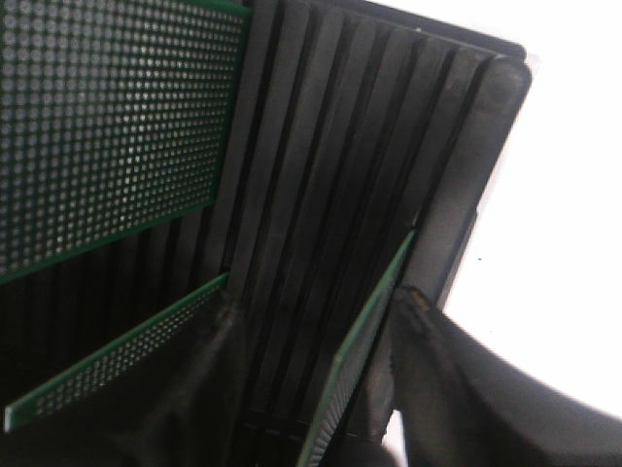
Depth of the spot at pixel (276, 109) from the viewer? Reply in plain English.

About 5.6 inches.

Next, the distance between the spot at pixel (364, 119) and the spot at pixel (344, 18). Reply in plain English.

It comes to 1.1 inches.

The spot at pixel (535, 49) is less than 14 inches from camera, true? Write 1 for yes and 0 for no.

1

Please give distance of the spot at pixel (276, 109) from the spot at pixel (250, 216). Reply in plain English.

Best guess: 1.4 inches.

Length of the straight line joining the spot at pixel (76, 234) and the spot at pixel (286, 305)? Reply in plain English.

I'd say 3.0 inches.

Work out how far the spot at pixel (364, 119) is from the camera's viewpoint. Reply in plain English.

About 5.6 inches.

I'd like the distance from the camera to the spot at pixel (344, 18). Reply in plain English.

Looks like 5.3 inches.

